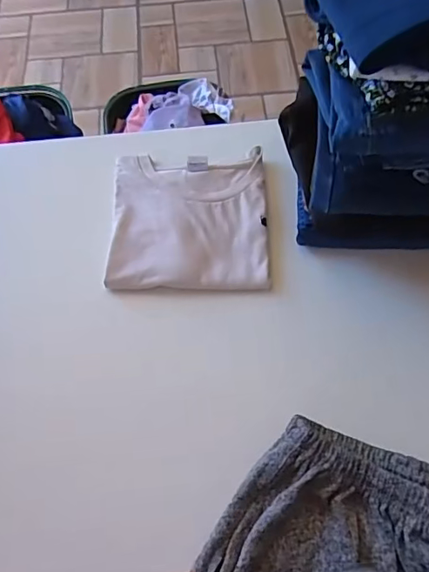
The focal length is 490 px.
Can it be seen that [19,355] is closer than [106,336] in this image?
Yes

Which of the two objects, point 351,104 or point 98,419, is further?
point 98,419

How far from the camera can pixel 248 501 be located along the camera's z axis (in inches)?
19.16

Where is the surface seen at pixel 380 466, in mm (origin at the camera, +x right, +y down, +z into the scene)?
(164, 178, 485)

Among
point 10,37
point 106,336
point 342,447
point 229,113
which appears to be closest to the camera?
point 342,447

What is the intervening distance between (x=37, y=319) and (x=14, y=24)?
1862 mm

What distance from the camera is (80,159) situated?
0.818 m

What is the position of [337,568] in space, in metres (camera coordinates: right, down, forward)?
(0.115, 0.264, 0.459)

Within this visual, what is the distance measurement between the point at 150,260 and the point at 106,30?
1.789 m

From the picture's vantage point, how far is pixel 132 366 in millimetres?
801

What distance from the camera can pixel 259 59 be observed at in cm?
192.5

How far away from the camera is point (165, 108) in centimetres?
106.7

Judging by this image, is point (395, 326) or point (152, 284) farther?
point (395, 326)

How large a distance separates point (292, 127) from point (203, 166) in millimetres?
135

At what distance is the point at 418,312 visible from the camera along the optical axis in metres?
0.738

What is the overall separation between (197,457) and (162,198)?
42.6 centimetres

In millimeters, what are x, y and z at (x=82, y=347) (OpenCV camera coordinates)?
(-205, 96, 766)

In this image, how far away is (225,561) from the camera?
45.9cm

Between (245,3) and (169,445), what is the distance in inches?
76.87

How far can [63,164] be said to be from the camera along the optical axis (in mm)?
805

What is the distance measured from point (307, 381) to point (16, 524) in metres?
0.475

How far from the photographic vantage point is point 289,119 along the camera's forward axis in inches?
24.21

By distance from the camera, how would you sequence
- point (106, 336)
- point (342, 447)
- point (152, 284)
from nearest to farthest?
point (342, 447), point (152, 284), point (106, 336)
